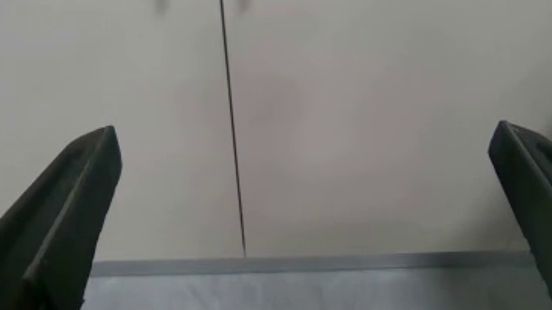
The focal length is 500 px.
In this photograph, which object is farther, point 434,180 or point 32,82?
point 434,180

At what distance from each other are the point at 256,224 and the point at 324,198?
0.106 metres

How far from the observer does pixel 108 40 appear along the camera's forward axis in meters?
0.519

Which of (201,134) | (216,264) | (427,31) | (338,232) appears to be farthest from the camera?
(216,264)

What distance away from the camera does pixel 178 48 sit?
0.527 m

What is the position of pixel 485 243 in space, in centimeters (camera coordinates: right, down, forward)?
(31.7, 13.5, 75.9)

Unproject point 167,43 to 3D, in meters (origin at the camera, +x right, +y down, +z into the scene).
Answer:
(-0.115, -0.116, 0.524)

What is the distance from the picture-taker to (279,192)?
26.53 inches

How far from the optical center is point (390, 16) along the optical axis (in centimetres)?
51.4

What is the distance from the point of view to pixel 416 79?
56.5 centimetres

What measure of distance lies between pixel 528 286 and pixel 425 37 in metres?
0.536

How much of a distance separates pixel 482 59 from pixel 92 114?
0.444 m

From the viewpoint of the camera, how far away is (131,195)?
0.666 m

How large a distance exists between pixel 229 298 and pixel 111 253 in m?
0.209

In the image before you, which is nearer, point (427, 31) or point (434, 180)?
point (427, 31)

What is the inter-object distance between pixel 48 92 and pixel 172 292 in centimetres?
41.8

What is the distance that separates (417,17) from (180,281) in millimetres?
581

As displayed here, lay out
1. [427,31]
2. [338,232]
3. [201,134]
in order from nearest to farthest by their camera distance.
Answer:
[427,31] < [201,134] < [338,232]

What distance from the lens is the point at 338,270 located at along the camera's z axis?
0.864 m

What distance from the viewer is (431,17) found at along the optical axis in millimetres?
516

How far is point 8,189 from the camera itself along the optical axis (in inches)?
25.50

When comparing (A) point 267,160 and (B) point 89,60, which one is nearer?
(B) point 89,60

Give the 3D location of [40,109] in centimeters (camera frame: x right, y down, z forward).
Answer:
(-27.3, -5.2, 57.1)
